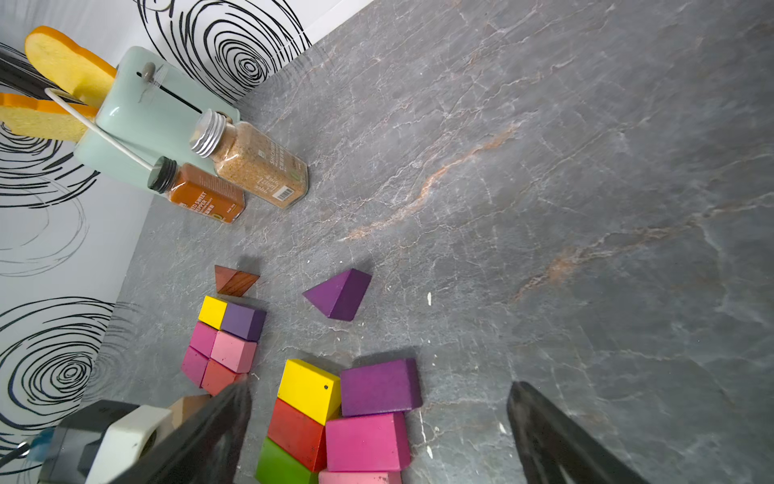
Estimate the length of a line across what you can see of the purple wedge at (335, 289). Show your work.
Actual span ≈ 3.6 cm
Edge pixels: (324, 314), (344, 271)
Span in pixels = √((344 − 324)² + (314 − 271)²) = 47 px
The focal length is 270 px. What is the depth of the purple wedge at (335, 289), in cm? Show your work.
Distance = focal length × actual span ÷ span in pixels = 270 × 3.6 ÷ 47 = 20.7 cm
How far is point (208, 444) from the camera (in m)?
0.074
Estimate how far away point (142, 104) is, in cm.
35.3
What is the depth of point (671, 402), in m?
0.123
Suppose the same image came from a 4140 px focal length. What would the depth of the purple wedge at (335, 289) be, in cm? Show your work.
Distance = focal length × actual span ÷ span in pixels = 4140 × 3.6 ÷ 47 = 317.1 cm
